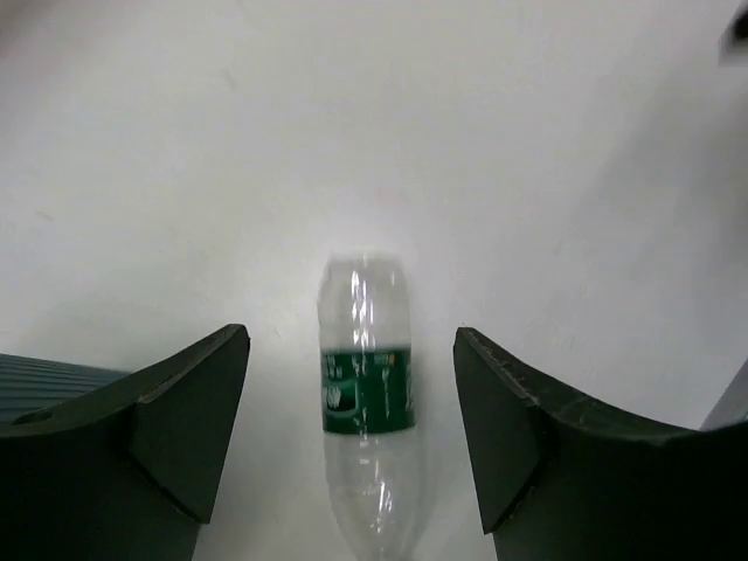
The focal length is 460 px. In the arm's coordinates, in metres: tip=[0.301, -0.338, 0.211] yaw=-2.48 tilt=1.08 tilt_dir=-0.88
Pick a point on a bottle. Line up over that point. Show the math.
Bottle: pixel (380, 318)
Spot straight below the gripper: (371, 356)
Error right in the picture ~ 0.003 m
Error up in the picture ~ 0.032 m
Picture right, in the arm's axes = (cos(yaw), sin(yaw)) = (cos(-2.48), sin(-2.48)) = (-0.789, -0.614)
Picture up, in the arm's axes = (-sin(yaw), cos(yaw)) = (0.614, -0.789)
Move = error right * picture right + error up * picture up = 0.003 * (-0.789, -0.614) + 0.032 * (0.614, -0.789) = (0.017, -0.027) m
New position = tip + move = (0.301, -0.338) + (0.017, -0.027) = (0.318, -0.365) m
Length of the move = sqrt(0.017**2 + (-0.027)**2) = 0.032 m
Lined up before moving (within 0.02 m)? 0.032 >= 0.02, so no
